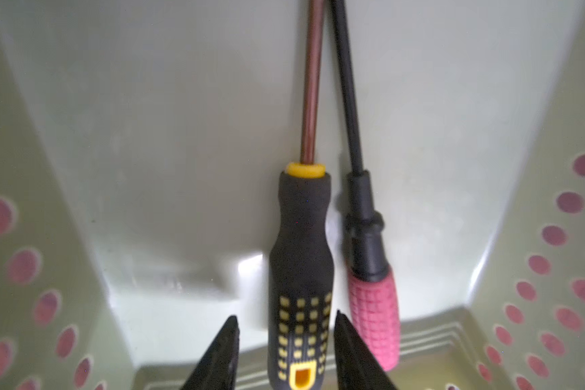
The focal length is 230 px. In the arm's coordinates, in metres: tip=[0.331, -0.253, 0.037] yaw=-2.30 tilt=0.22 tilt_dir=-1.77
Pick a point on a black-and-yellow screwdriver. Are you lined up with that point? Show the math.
Black-and-yellow screwdriver: at (299, 265)
Where the gripper would land: (290, 319)
Error right in the image ≈ 0.003 m
Error up in the image ≈ 0.027 m
Image right, in the arm's axes = (cos(yaw), sin(yaw)) = (cos(-2.30), sin(-2.30)) = (-0.666, -0.746)
Image up, in the arm's axes = (-sin(yaw), cos(yaw)) = (0.746, -0.666)
Move = error right * image right + error up * image up = 0.003 * (-0.666, -0.746) + 0.027 * (0.746, -0.666) = (0.018, -0.020) m
New position = tip + move = (0.331, -0.253) + (0.018, -0.020) = (0.349, -0.273) m
Length of the move = sqrt(0.018^2 + (-0.020)^2) = 0.027 m
Lined up (within 0.02 m)? 0.027 >= 0.02, so no
